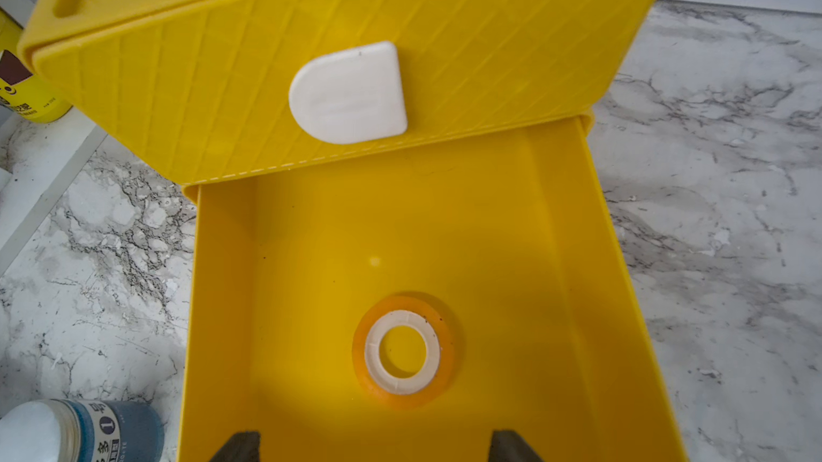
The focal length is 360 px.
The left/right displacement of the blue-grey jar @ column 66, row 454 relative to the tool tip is 177 mm to the left.
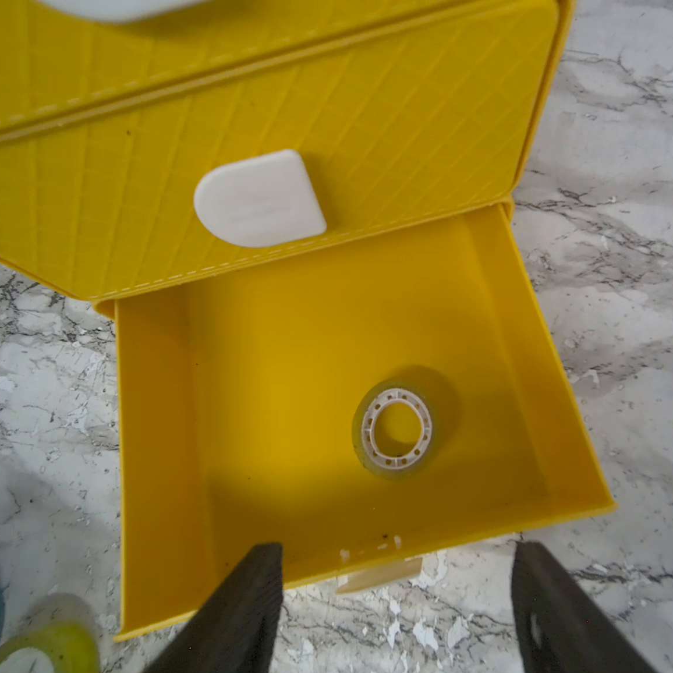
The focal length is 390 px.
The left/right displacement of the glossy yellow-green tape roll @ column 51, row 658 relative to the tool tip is 157 mm to the left.
